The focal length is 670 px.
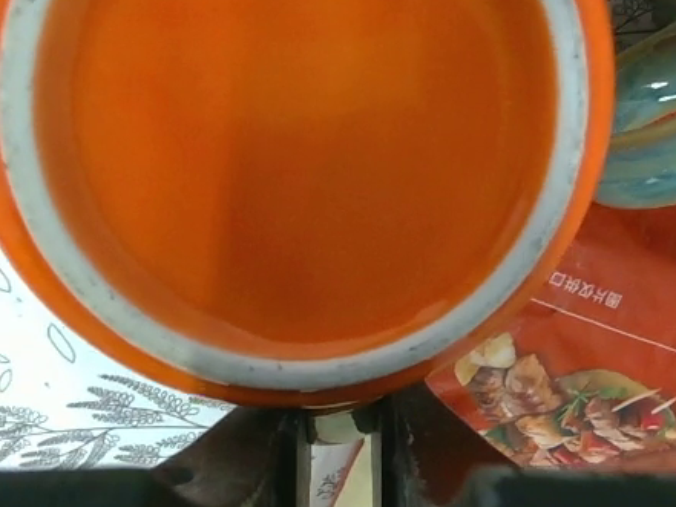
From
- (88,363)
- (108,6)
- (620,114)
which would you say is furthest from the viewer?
(88,363)

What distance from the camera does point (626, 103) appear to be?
0.424 ft

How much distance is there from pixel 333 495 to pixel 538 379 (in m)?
0.067

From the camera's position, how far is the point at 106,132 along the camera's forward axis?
81mm

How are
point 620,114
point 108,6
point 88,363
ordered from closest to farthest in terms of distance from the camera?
point 108,6 < point 620,114 < point 88,363

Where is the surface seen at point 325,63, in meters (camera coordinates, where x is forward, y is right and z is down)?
(0.079, -0.001, -0.022)

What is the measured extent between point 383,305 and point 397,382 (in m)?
0.013

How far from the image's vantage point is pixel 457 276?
9.0 centimetres

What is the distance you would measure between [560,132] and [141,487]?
0.067 m

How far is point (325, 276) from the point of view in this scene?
0.088m

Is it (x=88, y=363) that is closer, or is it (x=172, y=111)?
(x=172, y=111)

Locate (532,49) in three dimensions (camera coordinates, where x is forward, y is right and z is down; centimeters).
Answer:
(8.0, 2.4, -2.5)

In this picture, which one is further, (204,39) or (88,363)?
(88,363)

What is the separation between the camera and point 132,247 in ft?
0.276

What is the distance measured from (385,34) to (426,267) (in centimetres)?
3.0

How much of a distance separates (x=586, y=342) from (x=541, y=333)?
1.3 centimetres

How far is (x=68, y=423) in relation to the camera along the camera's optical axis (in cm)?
18.9

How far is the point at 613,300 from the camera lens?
16.8cm

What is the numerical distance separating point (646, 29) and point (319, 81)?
0.123 m

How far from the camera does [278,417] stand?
0.310ft

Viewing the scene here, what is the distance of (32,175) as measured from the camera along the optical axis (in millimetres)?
77

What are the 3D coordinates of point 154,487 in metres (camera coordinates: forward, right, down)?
(0.037, -0.010, 0.013)

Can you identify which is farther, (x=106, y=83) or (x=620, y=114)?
(x=620, y=114)
